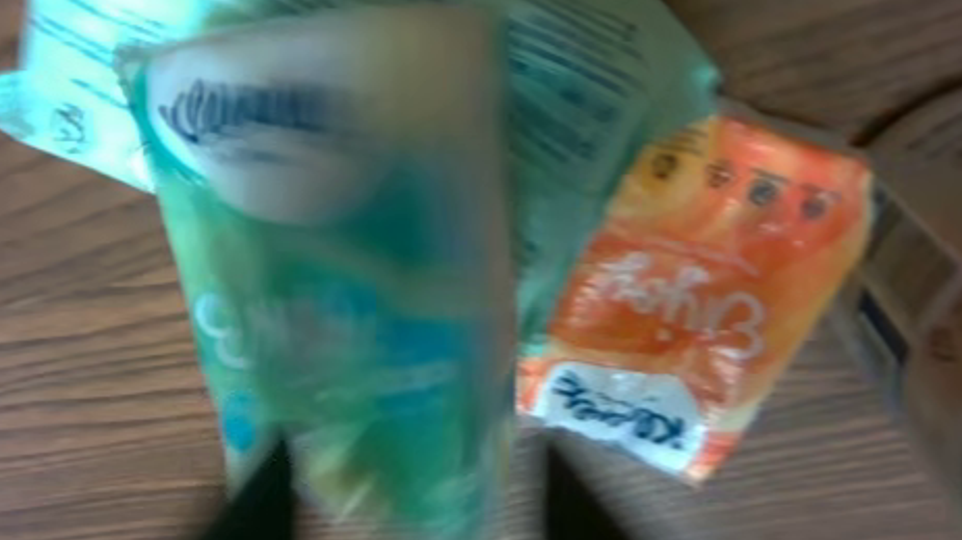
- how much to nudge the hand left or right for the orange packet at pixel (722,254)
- right 4.9cm
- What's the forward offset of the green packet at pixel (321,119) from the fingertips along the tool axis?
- 0.7cm
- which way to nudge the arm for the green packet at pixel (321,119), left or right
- left
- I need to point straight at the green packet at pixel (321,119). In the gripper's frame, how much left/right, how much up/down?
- left 1.4cm and up 4.7cm
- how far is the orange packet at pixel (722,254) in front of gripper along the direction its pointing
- 3.2cm
